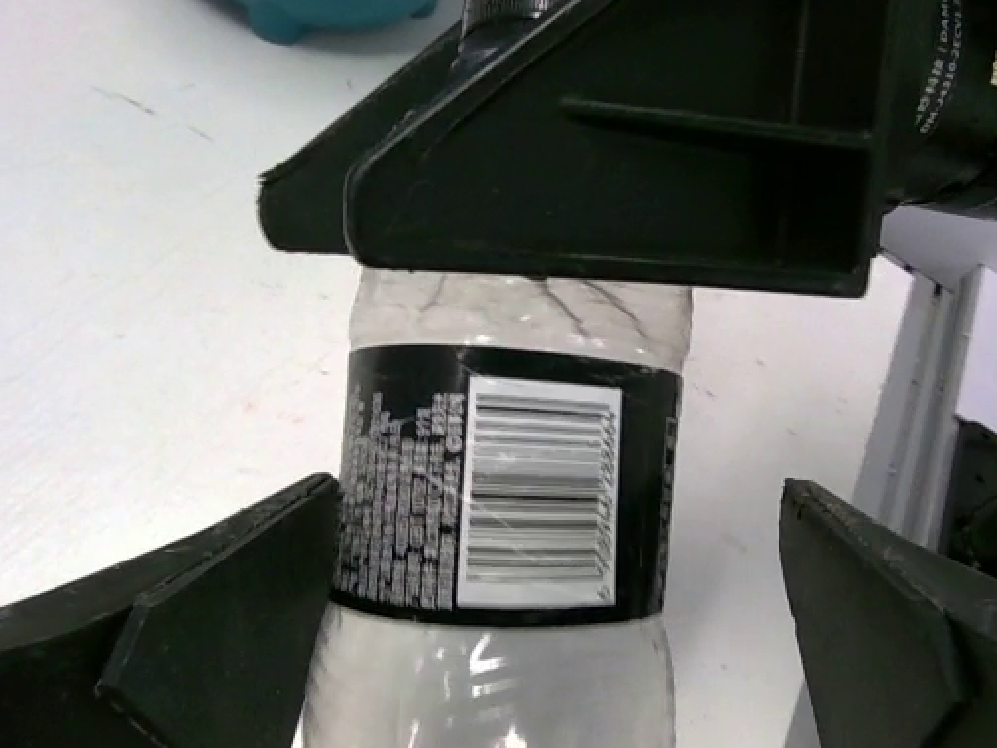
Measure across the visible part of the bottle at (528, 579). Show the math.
Physical size: about 5.2 cm
Edge pixels: (336, 572), (662, 585)
Size in pixels = sqrt((662 - 336)^2 + (585 - 572)^2) = 326 px
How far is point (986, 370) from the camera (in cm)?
56.9
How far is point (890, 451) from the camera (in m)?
0.494
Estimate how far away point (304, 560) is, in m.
0.128
